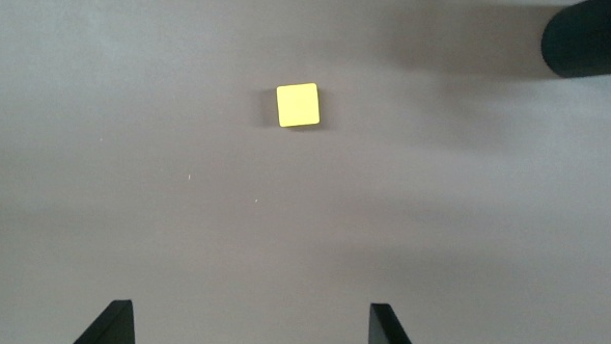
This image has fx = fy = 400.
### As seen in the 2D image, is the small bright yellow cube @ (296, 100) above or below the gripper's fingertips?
The small bright yellow cube @ (296, 100) appears above the gripper's fingertips in the 2D image.

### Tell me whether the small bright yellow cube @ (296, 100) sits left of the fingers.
No

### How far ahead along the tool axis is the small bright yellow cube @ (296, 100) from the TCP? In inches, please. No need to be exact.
Looks like 14 inches.

